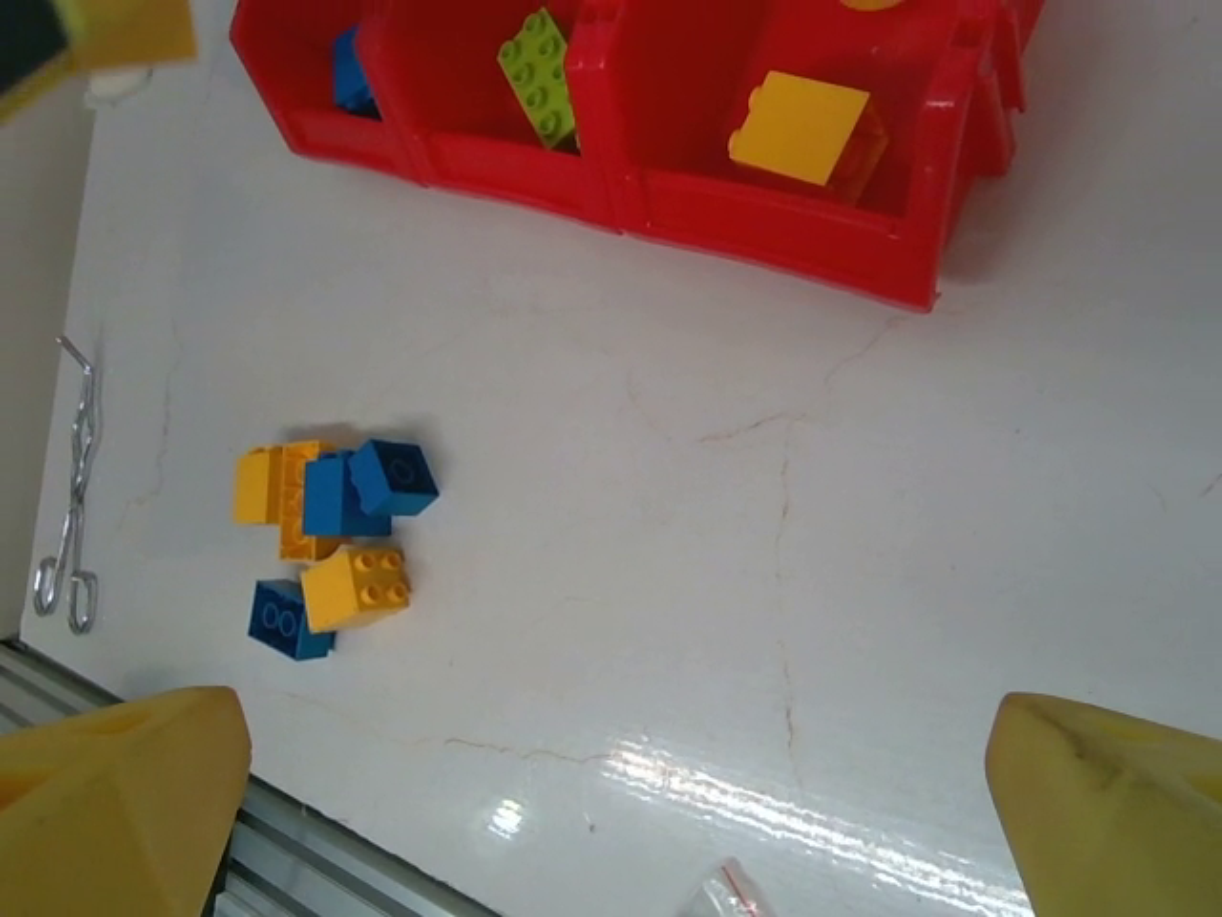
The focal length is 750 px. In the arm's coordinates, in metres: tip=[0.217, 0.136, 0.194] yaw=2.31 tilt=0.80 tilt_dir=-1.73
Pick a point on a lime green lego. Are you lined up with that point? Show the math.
Lime green lego: at (531, 56)
Where the gripper would land, going straight down: (916, 622)
Error right in the picture ≈ -0.146 m
Error up in the picture ≈ 0.242 m
Picture right, in the arm's axes = (cos(yaw), sin(yaw)) = (cos(2.31), sin(2.31)) = (-0.674, 0.739)
Picture up, in the arm's axes = (-sin(yaw), cos(yaw)) = (-0.739, -0.674)
Move = error right × picture right + error up × picture up = -0.146 × (-0.674, 0.739) + 0.242 × (-0.739, -0.674) = (-0.080, -0.271) m
New position = tip + move = (0.217, 0.136) + (-0.080, -0.271) = (0.137, -0.135) m
Length of the move = √((-0.080)² + (-0.271)²) = 0.283 m
Lined up (within 0.02 m)? 0.283 ≥ 0.02, so no
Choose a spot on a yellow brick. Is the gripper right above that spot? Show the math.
Yellow brick: at (358, 587)
Where the gripper would land, going straight down: (916, 622)
Error right in the picture ≈ -0.245 m
Error up in the picture ≈ 0.006 m
Picture right, in the arm's axes = (cos(yaw), sin(yaw)) = (cos(2.31), sin(2.31)) = (-0.674, 0.739)
Picture up, in the arm's axes = (-sin(yaw), cos(yaw)) = (-0.739, -0.674)
Move = error right × picture right + error up × picture up = -0.245 × (-0.674, 0.739) + 0.006 × (-0.739, -0.674) = (0.161, -0.185) m
New position = tip + move = (0.217, 0.136) + (0.161, -0.185) = (0.378, -0.049) m
Length of the move = √(0.161² + (-0.185)²) = 0.245 m
Lined up (within 0.02 m)? 0.245 ≥ 0.02, so no
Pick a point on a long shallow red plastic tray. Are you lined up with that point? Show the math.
Long shallow red plastic tray: at (663, 71)
Where the gripper would land, going straight down: (916, 622)
Error right in the picture ≈ -0.064 m
Error up in the picture ≈ 0.188 m
Picture right, in the arm's axes = (cos(yaw), sin(yaw)) = (cos(2.31), sin(2.31)) = (-0.674, 0.739)
Picture up, in the arm's axes = (-sin(yaw), cos(yaw)) = (-0.739, -0.674)
Move = error right × picture right + error up × picture up = -0.064 × (-0.674, 0.739) + 0.188 × (-0.739, -0.674) = (-0.096, -0.174) m
New position = tip + move = (0.217, 0.136) + (-0.096, -0.174) = (0.121, -0.038) m
Length of the move = √((-0.096)² + (-0.174)²) = 0.199 m
Lined up (within 0.02 m)? 0.199 ≥ 0.02, so no
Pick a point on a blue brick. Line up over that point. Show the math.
Blue brick: at (392, 476)
Where the gripper would land, going straight down: (916, 622)
Error right in the picture ≈ -0.228 m
Error up in the picture ≈ 0.059 m
Picture right, in the arm's axes = (cos(yaw), sin(yaw)) = (cos(2.31), sin(2.31)) = (-0.674, 0.739)
Picture up, in the arm's axes = (-sin(yaw), cos(yaw)) = (-0.739, -0.674)
Move = error right × picture right + error up × picture up = -0.228 × (-0.674, 0.739) + 0.059 × (-0.739, -0.674) = (0.110, -0.208) m
New position = tip + move = (0.217, 0.136) + (0.110, -0.208) = (0.327, -0.072) m
Length of the move = √(0.110² + (-0.208)²) = 0.235 m
Already lined up (within 0.02 m)? 0.235 ≥ 0.02, so no
